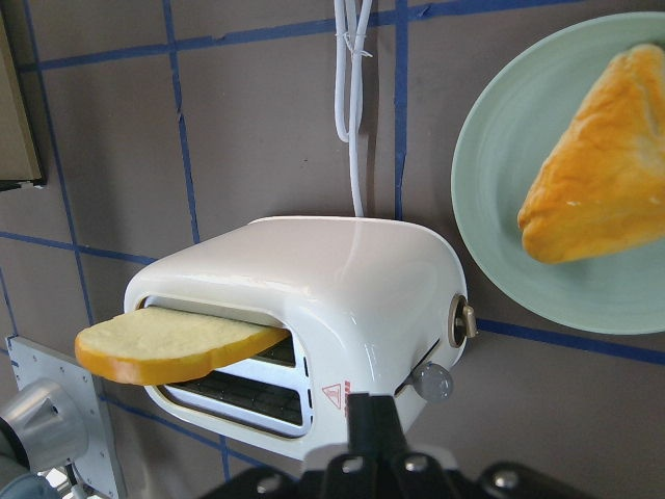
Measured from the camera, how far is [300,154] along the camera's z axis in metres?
0.437

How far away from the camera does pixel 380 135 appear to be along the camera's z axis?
39.2 cm

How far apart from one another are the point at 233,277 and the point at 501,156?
20.5 centimetres

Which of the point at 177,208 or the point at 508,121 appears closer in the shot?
the point at 508,121

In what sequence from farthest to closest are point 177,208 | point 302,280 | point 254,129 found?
point 177,208 > point 254,129 > point 302,280

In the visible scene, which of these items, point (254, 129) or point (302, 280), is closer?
point (302, 280)

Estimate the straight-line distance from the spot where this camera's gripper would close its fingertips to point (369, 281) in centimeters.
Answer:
13.6

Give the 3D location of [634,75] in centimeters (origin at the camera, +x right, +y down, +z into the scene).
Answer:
(16.5, -9.6, 26.7)

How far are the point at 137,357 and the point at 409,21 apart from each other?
29.4cm

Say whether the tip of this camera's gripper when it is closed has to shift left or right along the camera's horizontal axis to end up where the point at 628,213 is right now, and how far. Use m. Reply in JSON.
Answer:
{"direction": "right", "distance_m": 0.158}

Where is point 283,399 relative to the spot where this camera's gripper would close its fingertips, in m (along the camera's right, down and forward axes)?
(-0.049, 0.046, 0.172)

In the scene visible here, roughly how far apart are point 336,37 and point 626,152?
0.233 meters

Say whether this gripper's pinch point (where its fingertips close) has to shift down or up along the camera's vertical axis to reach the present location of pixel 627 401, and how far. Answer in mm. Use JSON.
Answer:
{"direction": "down", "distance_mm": 54}

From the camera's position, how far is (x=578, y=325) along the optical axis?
0.329 metres

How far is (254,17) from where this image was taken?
42.1 centimetres

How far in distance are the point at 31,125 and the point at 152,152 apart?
23.5 cm

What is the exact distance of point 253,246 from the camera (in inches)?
14.33

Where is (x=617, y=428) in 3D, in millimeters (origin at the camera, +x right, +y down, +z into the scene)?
(211, 138, 361)

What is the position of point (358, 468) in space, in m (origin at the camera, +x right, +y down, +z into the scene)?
(0.005, 0.051, 0.110)

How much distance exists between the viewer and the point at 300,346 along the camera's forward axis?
286 mm

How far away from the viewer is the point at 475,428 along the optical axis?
423 millimetres

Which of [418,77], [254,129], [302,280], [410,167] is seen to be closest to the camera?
[302,280]

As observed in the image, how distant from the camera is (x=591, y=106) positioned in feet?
0.921

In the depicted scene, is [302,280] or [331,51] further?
[331,51]

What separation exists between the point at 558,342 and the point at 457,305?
8.9 cm

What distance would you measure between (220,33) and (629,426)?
47.3 cm

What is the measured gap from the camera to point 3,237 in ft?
2.535
